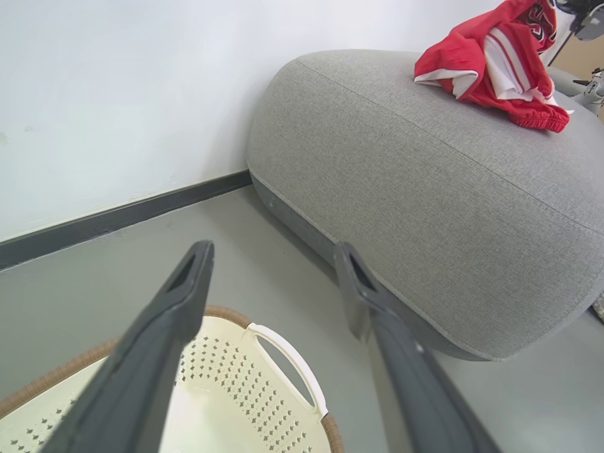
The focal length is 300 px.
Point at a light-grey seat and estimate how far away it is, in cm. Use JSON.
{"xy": [420, 207], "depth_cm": 39.2}
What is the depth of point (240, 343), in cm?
34.1
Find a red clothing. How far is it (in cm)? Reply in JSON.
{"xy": [496, 70], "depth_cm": 39.1}
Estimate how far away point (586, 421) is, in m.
0.509
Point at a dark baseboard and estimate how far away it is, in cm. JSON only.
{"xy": [56, 235], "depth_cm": 46.7}
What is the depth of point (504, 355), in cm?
40.7
